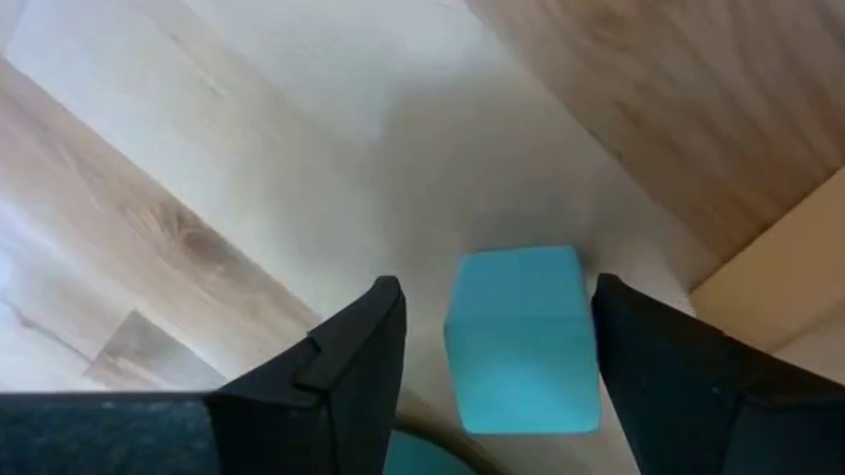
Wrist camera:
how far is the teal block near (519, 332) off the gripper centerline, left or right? right: 0.3 centimeters
